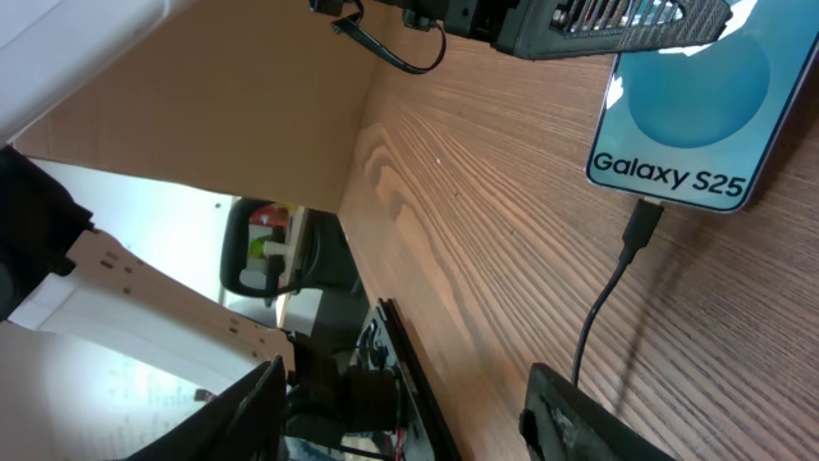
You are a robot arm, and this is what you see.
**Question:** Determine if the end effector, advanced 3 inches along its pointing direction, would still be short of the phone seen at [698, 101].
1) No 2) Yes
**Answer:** 2) Yes

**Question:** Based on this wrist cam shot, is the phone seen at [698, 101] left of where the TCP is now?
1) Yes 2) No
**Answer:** 2) No

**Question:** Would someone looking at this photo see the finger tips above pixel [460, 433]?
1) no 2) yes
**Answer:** 2) yes

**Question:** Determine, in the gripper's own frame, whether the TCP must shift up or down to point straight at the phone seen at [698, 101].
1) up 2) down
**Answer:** 1) up

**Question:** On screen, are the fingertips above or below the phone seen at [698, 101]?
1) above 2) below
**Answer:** 2) below

